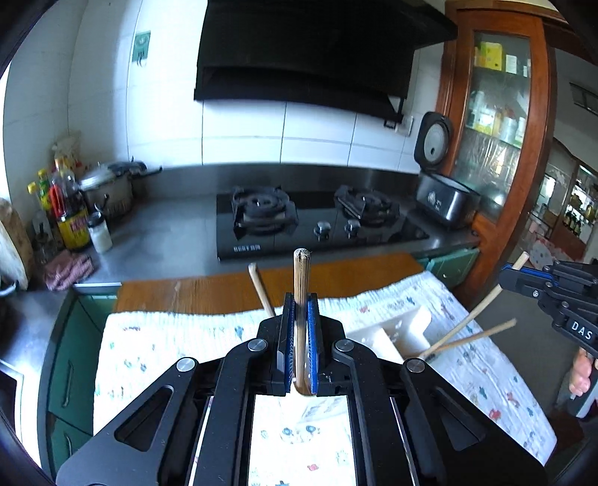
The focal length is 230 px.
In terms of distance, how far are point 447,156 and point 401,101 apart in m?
0.413

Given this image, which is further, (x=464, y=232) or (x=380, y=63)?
(x=464, y=232)

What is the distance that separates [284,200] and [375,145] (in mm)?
604

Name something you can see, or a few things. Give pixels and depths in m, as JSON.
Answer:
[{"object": "white utensil caddy", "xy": [396, 331], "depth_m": 0.275}, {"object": "wooden chopstick", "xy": [300, 284], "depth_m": 0.115}, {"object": "patterned cloth", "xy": [168, 348], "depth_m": 0.313}, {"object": "wooden table", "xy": [209, 292], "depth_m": 0.444}]

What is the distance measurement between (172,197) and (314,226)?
0.588m

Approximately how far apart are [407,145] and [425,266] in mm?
704

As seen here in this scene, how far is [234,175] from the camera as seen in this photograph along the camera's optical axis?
0.885 m

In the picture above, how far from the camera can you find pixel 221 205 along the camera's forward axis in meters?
0.803

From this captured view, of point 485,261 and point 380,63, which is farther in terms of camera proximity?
point 485,261

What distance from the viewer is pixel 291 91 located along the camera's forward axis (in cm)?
73.6

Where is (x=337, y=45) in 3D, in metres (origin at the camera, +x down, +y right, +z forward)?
(-0.746, 0.136, 0.629)

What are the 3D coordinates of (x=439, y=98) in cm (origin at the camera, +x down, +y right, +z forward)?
(-80.9, 78.1, 94.5)

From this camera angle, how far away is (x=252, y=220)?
70.1cm

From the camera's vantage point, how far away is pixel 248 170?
895 millimetres

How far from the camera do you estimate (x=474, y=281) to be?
929 millimetres

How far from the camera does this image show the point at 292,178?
3.198ft

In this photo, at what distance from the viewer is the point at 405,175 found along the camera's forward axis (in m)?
1.166

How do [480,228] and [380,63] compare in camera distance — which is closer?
[380,63]
